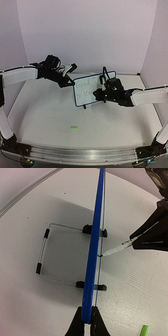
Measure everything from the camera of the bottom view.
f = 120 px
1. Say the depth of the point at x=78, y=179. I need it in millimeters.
Its depth is about 470 millimeters.
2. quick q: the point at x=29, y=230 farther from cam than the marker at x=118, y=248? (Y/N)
Y
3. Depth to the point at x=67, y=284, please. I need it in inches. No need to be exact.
I'd say 11 inches.
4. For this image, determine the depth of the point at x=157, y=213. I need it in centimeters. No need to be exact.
Somewhere near 17 centimeters.
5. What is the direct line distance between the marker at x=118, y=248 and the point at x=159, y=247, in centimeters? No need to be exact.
About 7 centimeters.
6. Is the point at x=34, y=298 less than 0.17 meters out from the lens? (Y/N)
N
